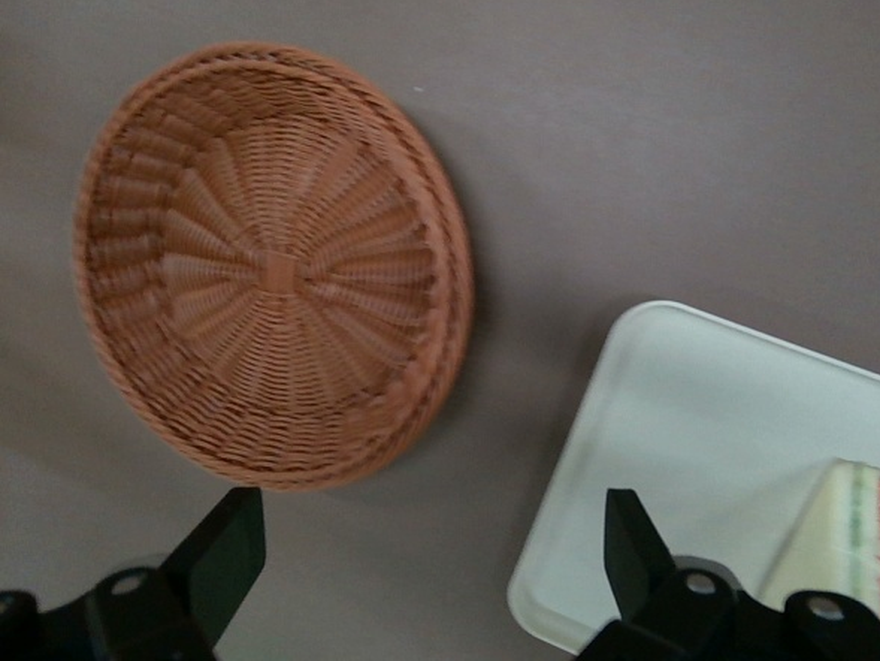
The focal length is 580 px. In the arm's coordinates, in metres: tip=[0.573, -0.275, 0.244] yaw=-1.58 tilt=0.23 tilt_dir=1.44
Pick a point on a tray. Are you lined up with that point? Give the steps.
Tray: pixel (719, 435)
Where the gripper would land: (542, 338)
Gap right in the picture ≈ 0.117 m
Gap up in the picture ≈ -0.061 m
Picture right, in the arm's axes = (cos(yaw), sin(yaw)) = (cos(-1.58), sin(-1.58)) = (-0.009, -1.000)
Picture up, in the arm's axes = (-sin(yaw), cos(yaw)) = (1.000, -0.009)
Move = gap right * picture right + gap up * picture up = 0.117 * (-0.009, -1.000) + (-0.061) * (1.000, -0.009) = (-0.062, -0.116) m
New position = tip + move = (0.573, -0.275) + (-0.062, -0.116) = (0.511, -0.391) m
Distance to move = sqrt((-0.062)^2 + (-0.116)^2) = 0.132 m
Lined up (within 0.02 m)? 0.132 >= 0.02, so no
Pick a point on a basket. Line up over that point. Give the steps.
Basket: pixel (269, 265)
Where the gripper would land: (542, 338)
Gap right in the picture ≈ -0.195 m
Gap up in the picture ≈ 0.051 m
Picture right, in the arm's axes = (cos(yaw), sin(yaw)) = (cos(-1.58), sin(-1.58)) = (-0.009, -1.000)
Picture up, in the arm's axes = (-sin(yaw), cos(yaw)) = (1.000, -0.009)
Move = gap right * picture right + gap up * picture up = -0.195 * (-0.009, -1.000) + 0.051 * (1.000, -0.009) = (0.053, 0.195) m
New position = tip + move = (0.573, -0.275) + (0.053, 0.195) = (0.626, -0.080) m
Distance to move = sqrt(0.053^2 + 0.195^2) = 0.202 m
Lined up already (within 0.02 m)? 0.202 >= 0.02, so no
